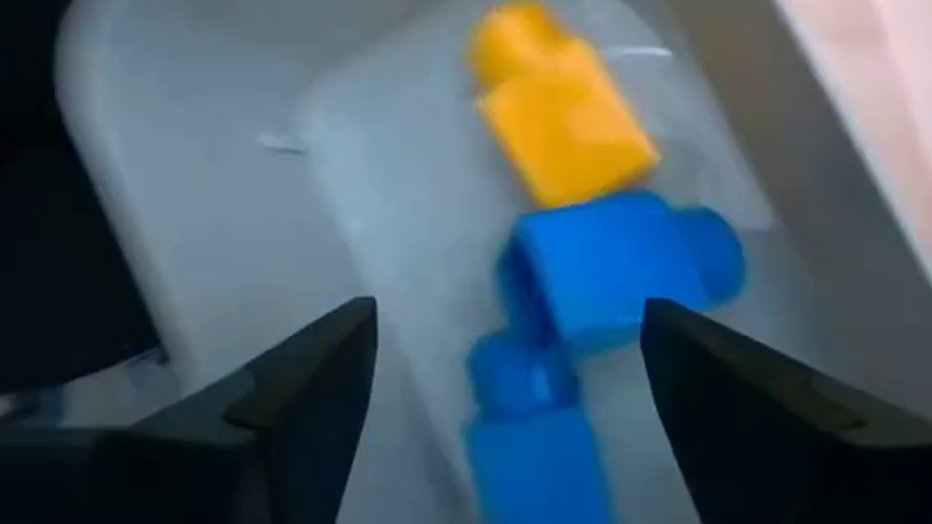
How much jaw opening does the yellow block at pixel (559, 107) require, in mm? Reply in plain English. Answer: The span of the yellow block at pixel (559, 107) from edge to edge is 32 millimeters.
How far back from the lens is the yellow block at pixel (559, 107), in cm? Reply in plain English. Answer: The camera is separated from the yellow block at pixel (559, 107) by 13.7 centimeters.
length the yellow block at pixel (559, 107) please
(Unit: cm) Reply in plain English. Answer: The object referred to as the yellow block at pixel (559, 107) is roughly 5.8 centimeters long.
